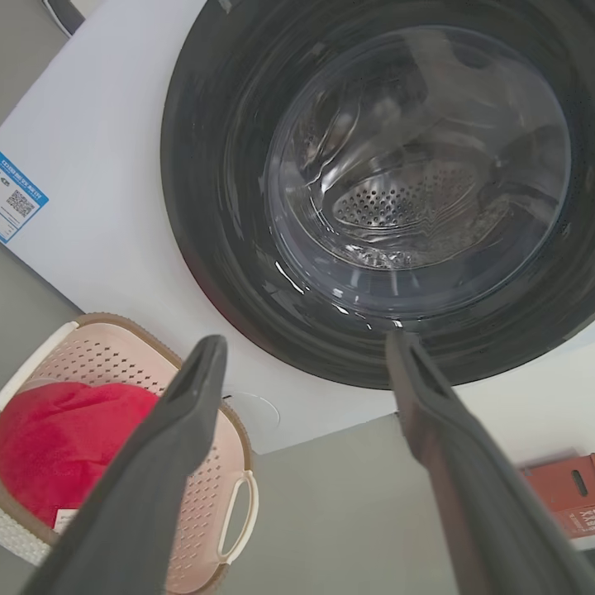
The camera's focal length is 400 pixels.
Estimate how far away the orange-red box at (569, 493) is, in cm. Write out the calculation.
Real size ≈ 30.3 cm
Endpoints: (558, 459), (584, 537)
Size in pixels = √((584 - 558)² + (537 - 459)²) = 82 px
Distance from the camera = focal length × real size / size in pixels = 400 × 30.3 / 82 = 147.8 cm
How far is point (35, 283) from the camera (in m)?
0.55
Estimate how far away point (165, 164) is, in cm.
39.5
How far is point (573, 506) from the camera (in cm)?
141.6
